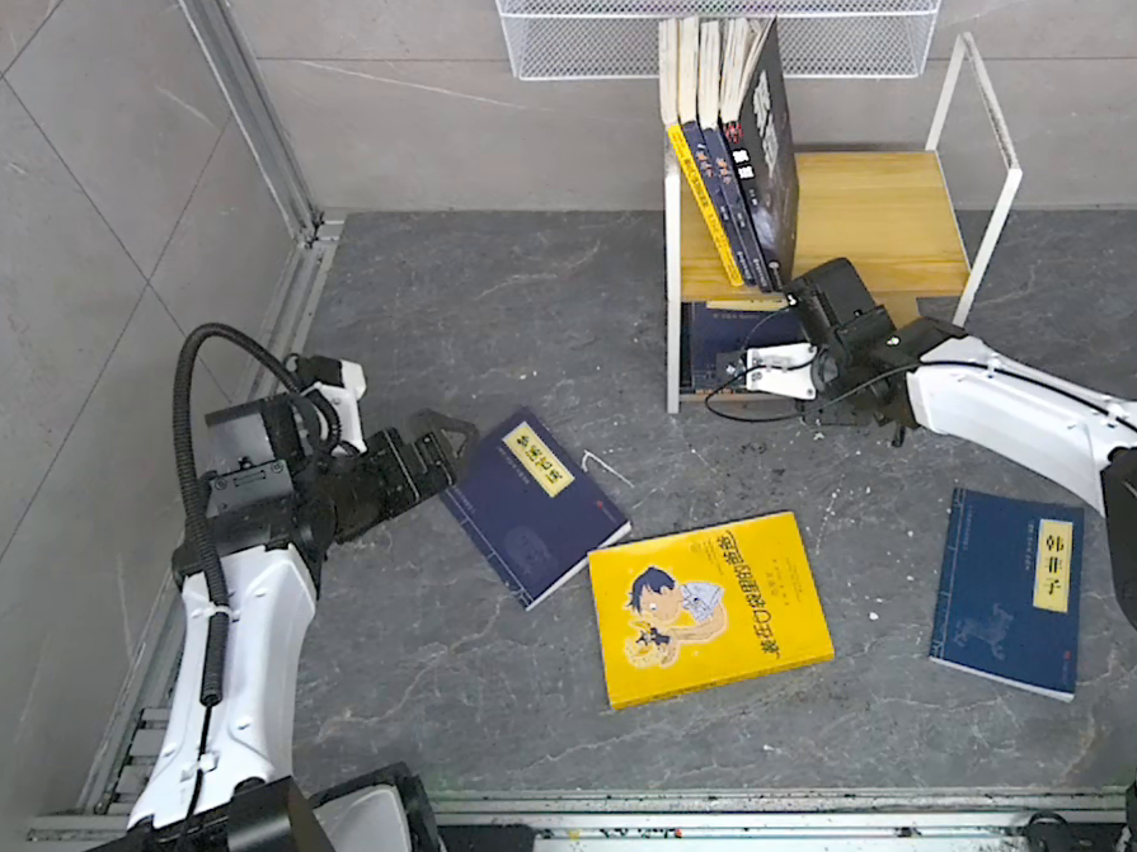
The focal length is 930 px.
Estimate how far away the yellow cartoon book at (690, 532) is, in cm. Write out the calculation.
True size ≈ 20.8 cm
Endpoints: (588, 551), (793, 512)
Size in the image = sqrt((793 - 588)^2 + (551 - 512)^2) = 209 px
Depth = focal length * true size / size in the image = 930 * 20.8 / 209 = 92.6 cm
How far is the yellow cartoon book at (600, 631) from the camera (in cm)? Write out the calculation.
True size ≈ 14.9 cm
Endpoints: (588, 551), (612, 711)
Size in the image = sqrt((612 - 588)^2 + (711 - 551)^2) = 162 px
Depth = focal length * true size / size in the image = 930 * 14.9 / 162 = 85.5 cm
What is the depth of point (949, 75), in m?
0.938
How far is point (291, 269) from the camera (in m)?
1.244
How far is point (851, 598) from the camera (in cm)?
90.3
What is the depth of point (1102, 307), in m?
1.142
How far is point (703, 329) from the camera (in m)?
1.027
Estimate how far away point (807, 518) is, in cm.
95.1
